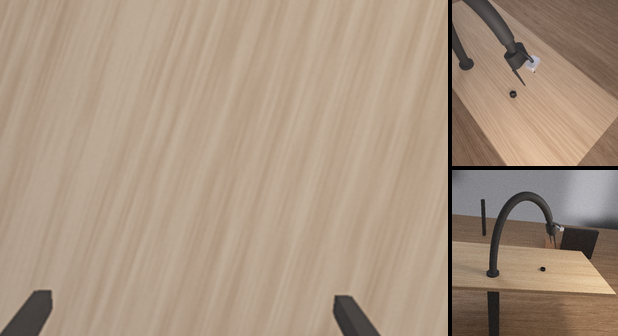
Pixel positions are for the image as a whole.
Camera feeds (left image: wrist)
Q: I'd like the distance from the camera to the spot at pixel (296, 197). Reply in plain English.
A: The distance between the lens and the spot at pixel (296, 197) is 0.325m.
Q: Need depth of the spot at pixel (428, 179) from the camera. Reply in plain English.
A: The camera is separated from the spot at pixel (428, 179) by 0.323m.
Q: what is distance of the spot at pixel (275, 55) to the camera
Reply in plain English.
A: The image puts the spot at pixel (275, 55) at a depth of 0.338m.
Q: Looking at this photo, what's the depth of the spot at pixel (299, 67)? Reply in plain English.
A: Along the camera's viewing axis, the spot at pixel (299, 67) is 0.336m out.
